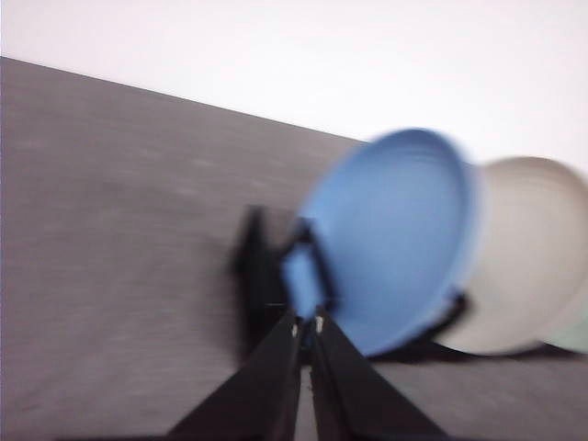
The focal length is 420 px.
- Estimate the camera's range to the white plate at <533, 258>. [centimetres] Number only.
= 39.9
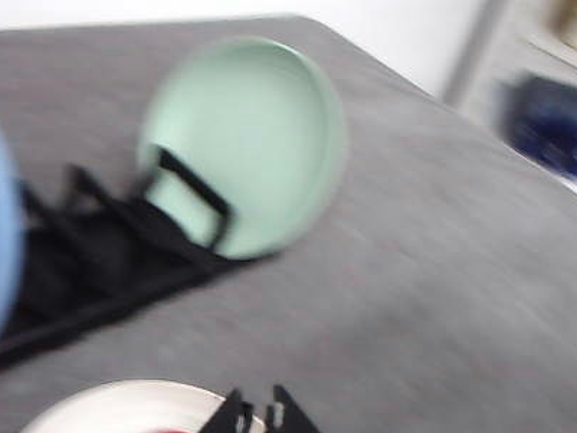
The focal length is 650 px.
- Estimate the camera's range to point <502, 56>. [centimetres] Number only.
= 170.8
